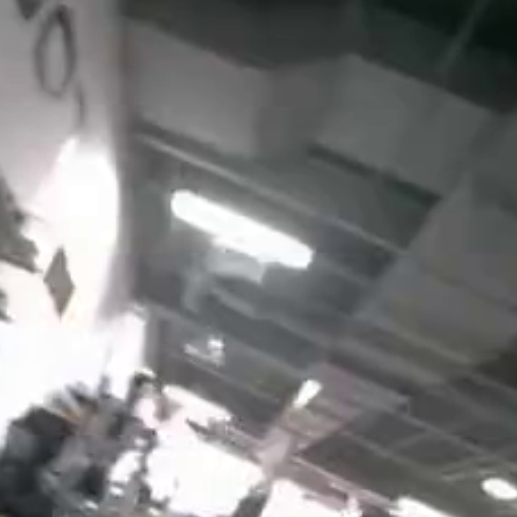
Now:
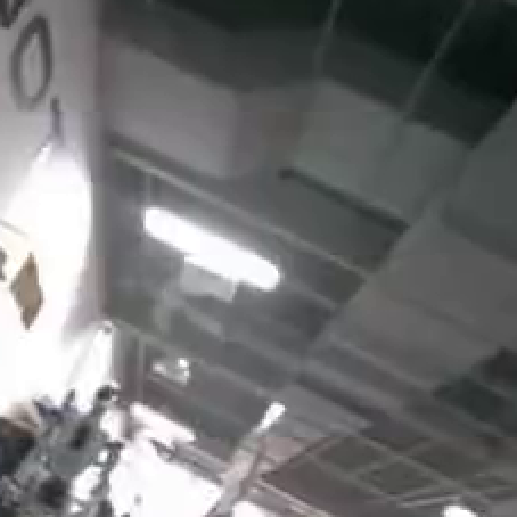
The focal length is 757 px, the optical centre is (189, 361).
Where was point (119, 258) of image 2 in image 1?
[148, 243]
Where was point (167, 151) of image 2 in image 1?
[193, 134]
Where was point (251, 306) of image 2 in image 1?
[282, 285]
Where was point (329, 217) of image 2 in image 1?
[359, 193]
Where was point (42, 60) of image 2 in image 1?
[65, 50]
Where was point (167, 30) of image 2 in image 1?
[188, 12]
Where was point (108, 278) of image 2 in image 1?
[137, 264]
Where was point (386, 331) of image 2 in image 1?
[421, 307]
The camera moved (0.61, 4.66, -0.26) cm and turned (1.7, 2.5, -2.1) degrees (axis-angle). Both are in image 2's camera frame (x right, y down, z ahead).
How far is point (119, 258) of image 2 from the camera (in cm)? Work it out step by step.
Same point in image 1: (148, 243)
Lens distortion: small
With the camera's turn undone = (148, 243) rotated by (-1.7, -2.5, 2.1) degrees = (119, 264)
Disparity in y = 264 - 258 = 6 px, too small to triangulate
Estimated depth: about 824.2 cm
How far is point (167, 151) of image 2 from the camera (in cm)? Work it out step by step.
Same point in image 1: (193, 134)
Lens distortion: small
With the camera's turn undone = (193, 134) rotated by (-1.7, -2.5, 2.1) degrees = (168, 158)
Disparity in y = 158 - 151 = 7 px, too small to triangulate
Estimated depth: about 565.0 cm
